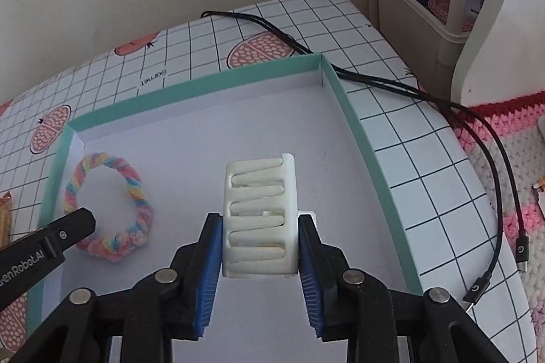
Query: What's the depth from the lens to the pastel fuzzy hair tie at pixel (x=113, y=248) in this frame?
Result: About 16.1 centimetres.
